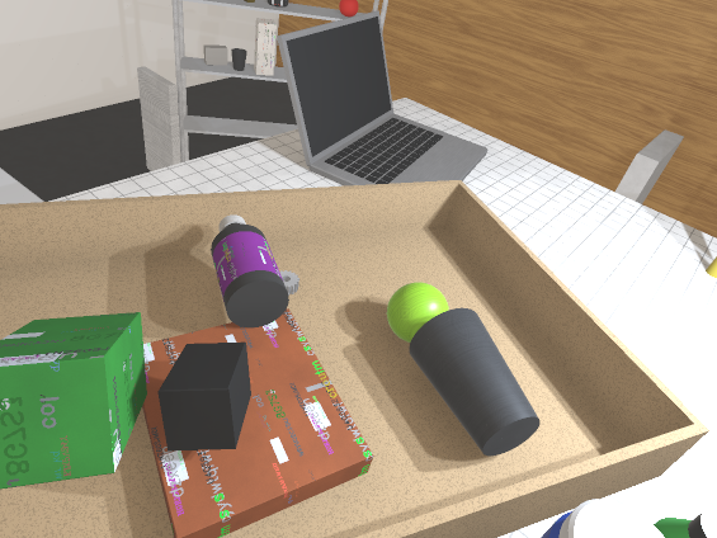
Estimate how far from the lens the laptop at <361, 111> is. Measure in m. 0.894 m
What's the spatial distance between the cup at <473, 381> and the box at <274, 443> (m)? 0.172 m
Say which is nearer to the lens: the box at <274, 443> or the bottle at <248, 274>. the box
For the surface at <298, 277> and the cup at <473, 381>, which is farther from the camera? the surface at <298, 277>
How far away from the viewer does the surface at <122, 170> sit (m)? 2.313 m
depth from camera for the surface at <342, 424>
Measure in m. 0.409 m
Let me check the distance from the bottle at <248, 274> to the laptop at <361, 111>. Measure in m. 0.548 m
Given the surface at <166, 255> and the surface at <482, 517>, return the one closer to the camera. the surface at <482, 517>
